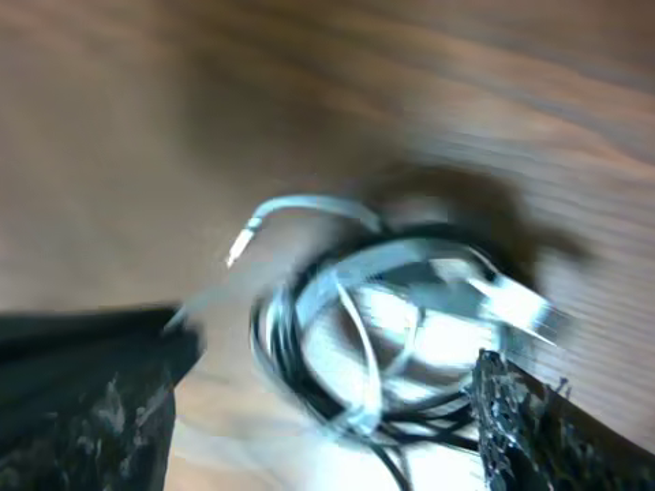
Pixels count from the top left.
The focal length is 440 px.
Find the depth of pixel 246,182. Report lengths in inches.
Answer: 8.8 in
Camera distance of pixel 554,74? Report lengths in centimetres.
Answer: 15.0 cm
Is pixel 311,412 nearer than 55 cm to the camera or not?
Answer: yes
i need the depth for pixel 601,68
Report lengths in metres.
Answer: 0.144 m
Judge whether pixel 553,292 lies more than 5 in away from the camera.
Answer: yes
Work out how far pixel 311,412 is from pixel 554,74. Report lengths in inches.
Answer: 8.2 in
